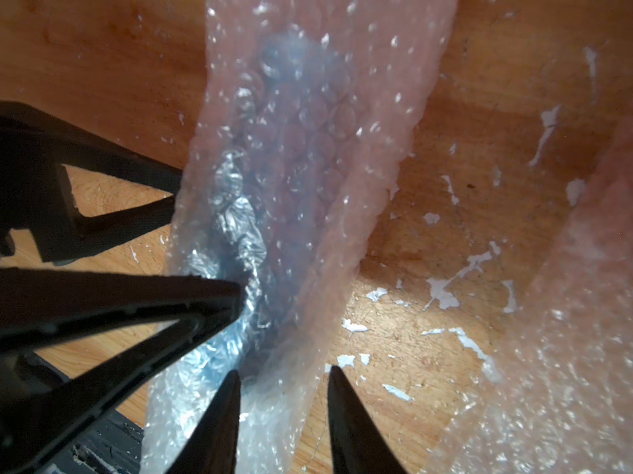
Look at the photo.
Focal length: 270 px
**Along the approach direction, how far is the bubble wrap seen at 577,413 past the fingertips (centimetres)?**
1.0cm.

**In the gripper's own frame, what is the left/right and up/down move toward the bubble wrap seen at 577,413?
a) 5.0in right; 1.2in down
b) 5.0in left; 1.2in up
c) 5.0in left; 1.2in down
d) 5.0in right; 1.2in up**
a

